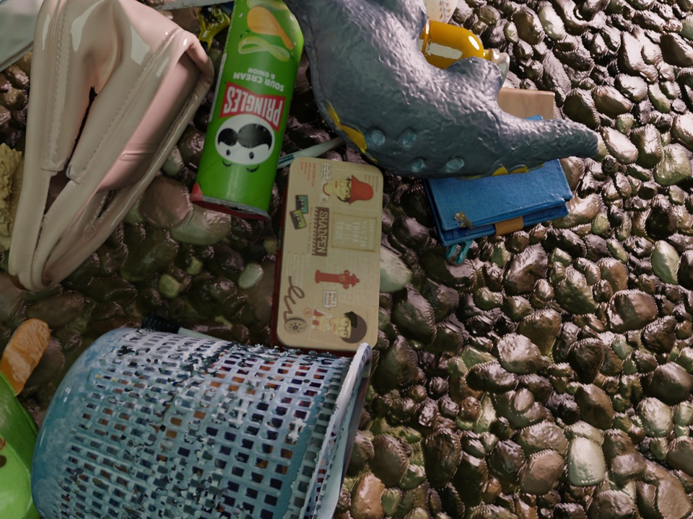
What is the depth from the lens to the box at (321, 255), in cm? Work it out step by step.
Edge pixels: (336, 159), (322, 350)
True span across the line of sight ≈ 17.1 cm
Span in pixels = √((336 - 322)² + (350 - 159)²) = 192 px
Focal length ≈ 660 px
Distance = focal length · true span / span in pixels = 660 · 17.1 / 192 = 58.8 cm
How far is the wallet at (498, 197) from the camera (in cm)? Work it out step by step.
Edge pixels: (433, 213), (567, 180)
True span across the line of sight ≈ 13.2 cm
Span in pixels = √((567 - 433)² + (213 - 180)²) = 138 px
Distance = focal length · true span / span in pixels = 660 · 13.2 / 138 = 63.1 cm
